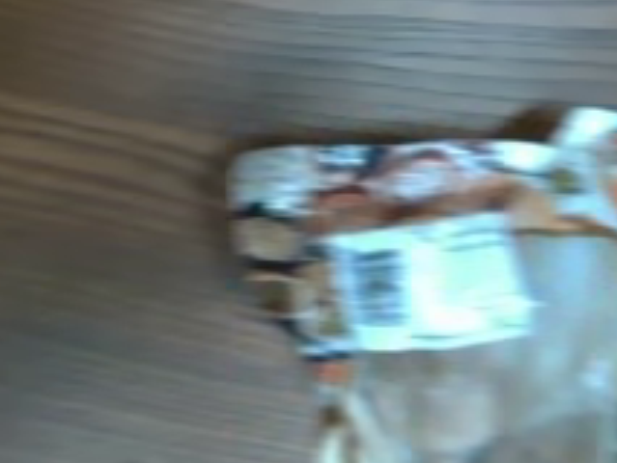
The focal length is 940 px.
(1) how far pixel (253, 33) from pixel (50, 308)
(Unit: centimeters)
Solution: 11.1 cm
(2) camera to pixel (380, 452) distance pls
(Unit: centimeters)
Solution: 31.2 cm
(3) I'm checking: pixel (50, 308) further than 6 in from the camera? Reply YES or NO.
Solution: YES
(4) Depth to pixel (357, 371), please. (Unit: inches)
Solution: 11.5 in
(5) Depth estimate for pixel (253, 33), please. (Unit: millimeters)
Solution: 291 mm
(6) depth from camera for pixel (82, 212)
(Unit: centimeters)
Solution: 29.9 cm
